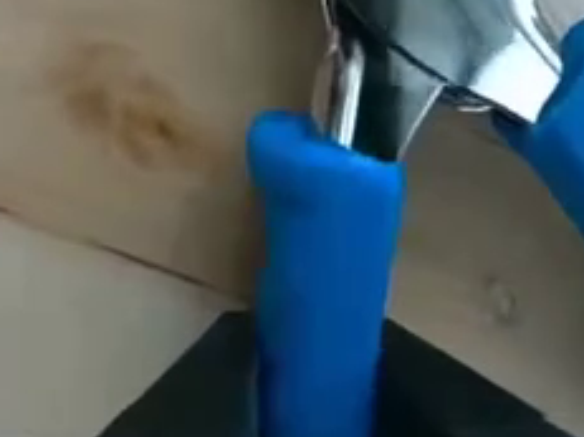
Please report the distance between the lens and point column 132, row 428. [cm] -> Approx. 7.2 centimetres.
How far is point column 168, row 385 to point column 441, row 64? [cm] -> Approx. 4.1 centimetres.
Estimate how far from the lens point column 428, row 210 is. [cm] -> Approx. 9.8 centimetres.
